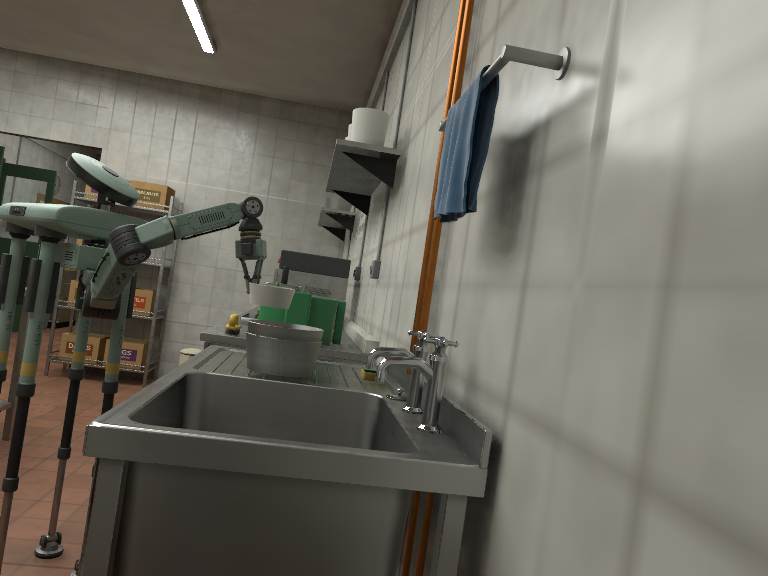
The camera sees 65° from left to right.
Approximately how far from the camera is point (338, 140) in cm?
253.7

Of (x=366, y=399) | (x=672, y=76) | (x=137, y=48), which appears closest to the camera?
(x=672, y=76)

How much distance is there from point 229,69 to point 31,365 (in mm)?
4245

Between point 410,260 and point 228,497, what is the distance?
125.9 centimetres

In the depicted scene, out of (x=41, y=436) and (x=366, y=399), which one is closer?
(x=366, y=399)

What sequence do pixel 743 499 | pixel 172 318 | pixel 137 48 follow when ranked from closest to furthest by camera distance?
pixel 743 499, pixel 137 48, pixel 172 318

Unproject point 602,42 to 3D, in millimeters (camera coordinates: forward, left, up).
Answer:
(818, -296, 332)

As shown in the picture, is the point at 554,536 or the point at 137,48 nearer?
the point at 554,536

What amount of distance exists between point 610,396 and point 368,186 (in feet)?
9.385

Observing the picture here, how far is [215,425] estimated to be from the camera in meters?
1.502

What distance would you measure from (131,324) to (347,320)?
3.027 m

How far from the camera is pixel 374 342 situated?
2.560 meters

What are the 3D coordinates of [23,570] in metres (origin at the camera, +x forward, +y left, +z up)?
(2.153, 1.284, -1.006)

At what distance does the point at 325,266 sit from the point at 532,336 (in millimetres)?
2953

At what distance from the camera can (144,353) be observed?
5713mm

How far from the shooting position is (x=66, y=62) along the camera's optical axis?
591.8 cm

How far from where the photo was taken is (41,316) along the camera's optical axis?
1.933m

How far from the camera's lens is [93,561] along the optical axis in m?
0.907

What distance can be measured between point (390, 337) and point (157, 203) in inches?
162.12

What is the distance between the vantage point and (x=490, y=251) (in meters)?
1.185

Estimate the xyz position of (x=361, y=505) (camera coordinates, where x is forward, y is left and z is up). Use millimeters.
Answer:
(987, 37, -355)

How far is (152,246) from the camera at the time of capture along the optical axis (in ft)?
5.683

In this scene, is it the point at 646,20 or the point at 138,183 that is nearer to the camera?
the point at 646,20
